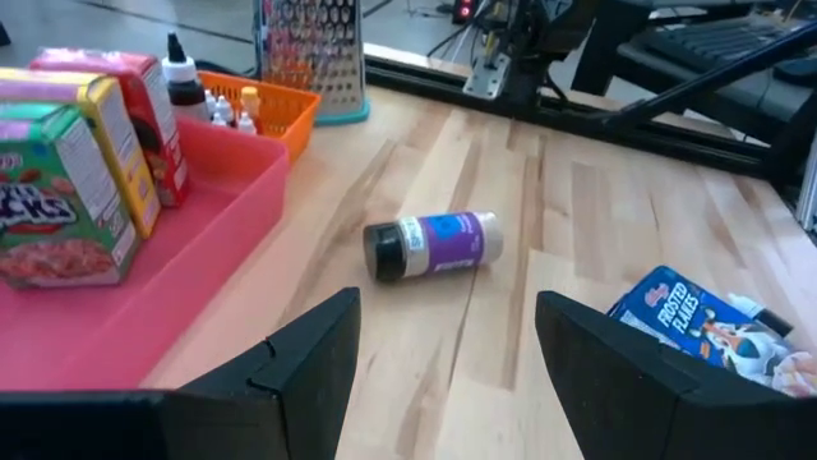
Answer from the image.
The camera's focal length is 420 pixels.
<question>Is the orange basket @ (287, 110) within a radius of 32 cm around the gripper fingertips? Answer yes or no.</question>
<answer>no</answer>
